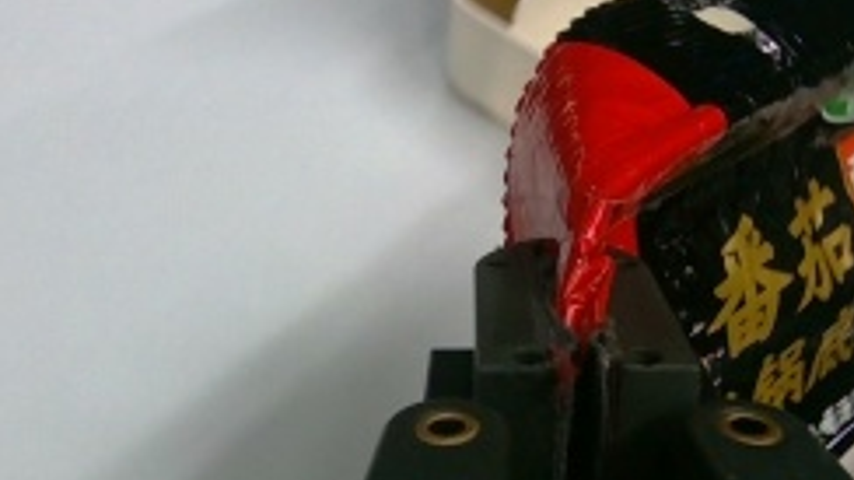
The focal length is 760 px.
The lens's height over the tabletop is 22.4cm.
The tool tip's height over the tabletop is 13.2cm.
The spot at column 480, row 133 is 0.0cm above the tabletop.
